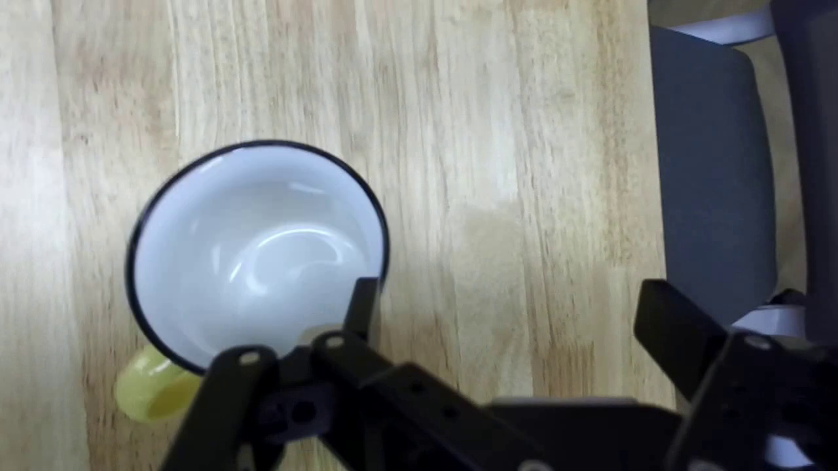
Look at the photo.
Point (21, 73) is 0.0 cm above the work surface.
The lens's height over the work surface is 28.4 cm.
